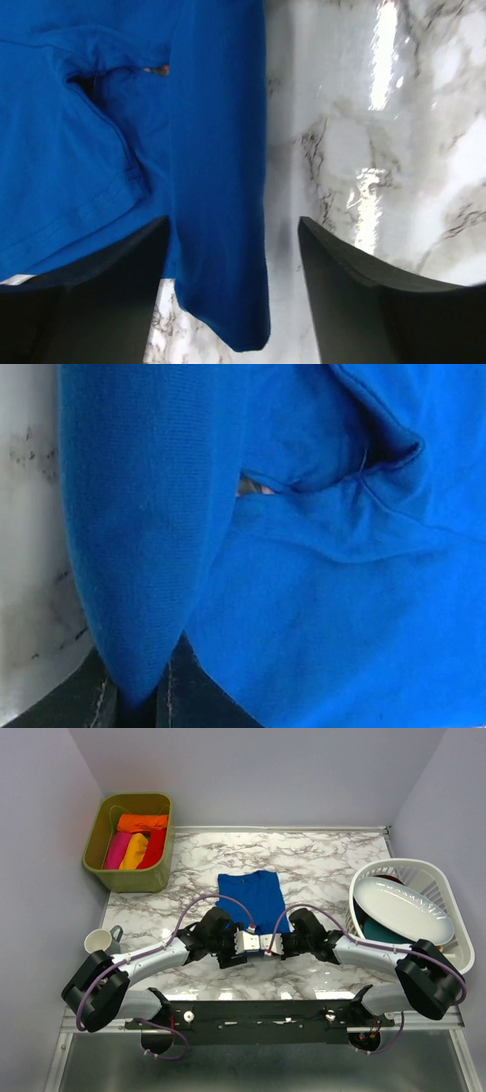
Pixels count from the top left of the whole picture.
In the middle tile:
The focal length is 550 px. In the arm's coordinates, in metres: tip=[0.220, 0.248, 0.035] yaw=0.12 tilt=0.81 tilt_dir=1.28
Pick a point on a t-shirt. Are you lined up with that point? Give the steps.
T-shirt: pixel (151, 492)
Going straight down, the gripper lands at: (126, 623)
Offset right in the picture ≈ -0.009 m (measured parallel to the ground, though from here the point appears right of the landing spot)
Offset up in the picture ≈ 0.038 m
Picture right, in the arm's axes = (cos(yaw), sin(yaw)) = (cos(0.12), sin(0.12)) = (0.993, 0.120)
Picture up, in the arm's axes = (-sin(yaw), cos(yaw)) = (-0.120, 0.993)
Move = offset right × picture right + offset up × picture up = -0.009 × (0.993, 0.120) + 0.038 × (-0.120, 0.993) = (-0.013, 0.037) m
New position = tip + move = (0.220, 0.248) + (-0.013, 0.037) = (0.207, 0.285) m
Distance to move = √((-0.013)² + 0.037²) = 0.039 m
Lined up (within 0.02 m)? 0.039 ≥ 0.02, so no
